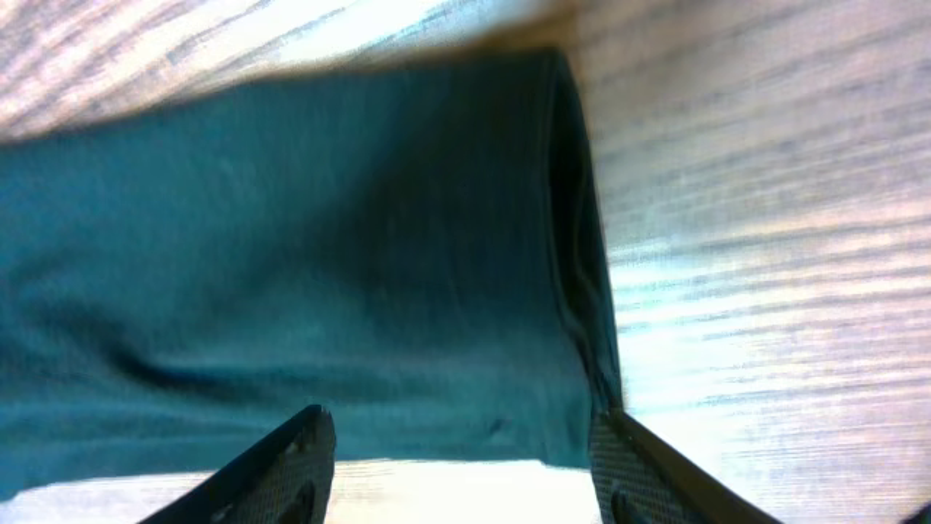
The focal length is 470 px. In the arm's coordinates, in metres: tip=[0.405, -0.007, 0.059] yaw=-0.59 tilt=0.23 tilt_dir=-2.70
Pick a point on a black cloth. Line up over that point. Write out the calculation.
Black cloth: pixel (296, 242)
Going straight down, the gripper lands at: (486, 257)
Error right in the picture ~ -0.062 m
Error up in the picture ~ -0.002 m
Picture right, in the arm's axes = (cos(yaw), sin(yaw)) = (cos(-0.59), sin(-0.59)) = (0.831, -0.556)
Picture up, in the arm's axes = (-sin(yaw), cos(yaw)) = (0.556, 0.831)
Move = error right * picture right + error up * picture up = -0.062 * (0.831, -0.556) + (-0.002) * (0.556, 0.831) = (-0.053, 0.033) m
Target = tip + move = (0.405, -0.007) + (-0.053, 0.033) = (0.352, 0.026) m
Distance to move = sqrt((-0.053)**2 + 0.033**2) = 0.062 m
Lined up before moving (within 0.02 m)? 0.062 >= 0.02, so no
